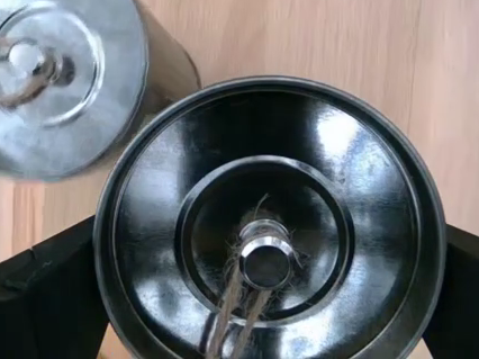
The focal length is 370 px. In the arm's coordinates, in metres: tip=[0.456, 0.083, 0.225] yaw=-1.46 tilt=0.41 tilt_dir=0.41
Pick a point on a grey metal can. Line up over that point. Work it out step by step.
Grey metal can: at (53, 0)
Where the gripper would land: (258, 223)
Error right in the image ≈ -0.064 m
Error up in the image ≈ 0.070 m
Image right, in the arm's axes = (cos(yaw), sin(yaw)) = (cos(-1.46), sin(-1.46)) = (0.111, -0.994)
Image up, in the arm's axes = (-sin(yaw), cos(yaw)) = (0.994, 0.111)
Move = error right × image right + error up × image up = -0.064 × (0.111, -0.994) + 0.070 × (0.994, 0.111) = (0.062, 0.071) m
Goal = tip + move = (0.456, 0.083) + (0.062, 0.071) = (0.518, 0.154) m
Length of the move = √(0.062² + 0.071²) = 0.094 m
Lined up before the move (within 0.02 m)? 0.094 ≥ 0.02, so no
